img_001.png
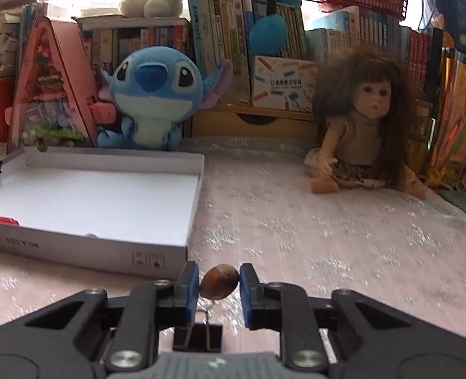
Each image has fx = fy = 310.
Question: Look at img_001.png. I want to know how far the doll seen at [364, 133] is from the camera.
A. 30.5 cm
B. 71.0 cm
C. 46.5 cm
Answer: C

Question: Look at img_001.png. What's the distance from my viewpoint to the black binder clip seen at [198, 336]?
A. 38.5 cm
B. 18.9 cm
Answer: B

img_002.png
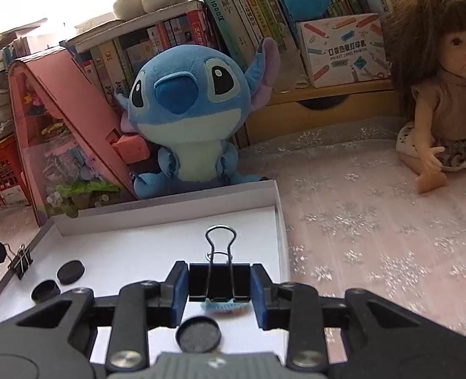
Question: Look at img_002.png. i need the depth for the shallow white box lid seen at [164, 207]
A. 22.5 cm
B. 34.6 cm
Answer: B

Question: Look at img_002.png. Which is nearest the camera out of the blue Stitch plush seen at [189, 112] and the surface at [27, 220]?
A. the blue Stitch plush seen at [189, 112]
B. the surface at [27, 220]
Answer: A

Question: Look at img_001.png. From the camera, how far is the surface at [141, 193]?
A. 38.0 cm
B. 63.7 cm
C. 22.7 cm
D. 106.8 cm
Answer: A

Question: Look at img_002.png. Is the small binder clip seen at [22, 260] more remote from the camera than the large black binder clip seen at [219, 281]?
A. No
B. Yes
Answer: B

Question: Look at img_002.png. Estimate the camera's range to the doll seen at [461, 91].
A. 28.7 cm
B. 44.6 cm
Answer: A

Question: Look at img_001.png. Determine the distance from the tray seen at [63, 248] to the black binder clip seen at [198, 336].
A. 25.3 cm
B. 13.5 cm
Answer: B

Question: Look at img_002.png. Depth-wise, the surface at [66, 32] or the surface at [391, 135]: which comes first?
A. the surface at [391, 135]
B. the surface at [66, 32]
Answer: A

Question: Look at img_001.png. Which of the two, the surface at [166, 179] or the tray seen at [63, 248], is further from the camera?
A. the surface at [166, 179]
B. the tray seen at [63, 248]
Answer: A

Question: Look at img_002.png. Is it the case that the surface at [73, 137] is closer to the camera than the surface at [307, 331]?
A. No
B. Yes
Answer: A

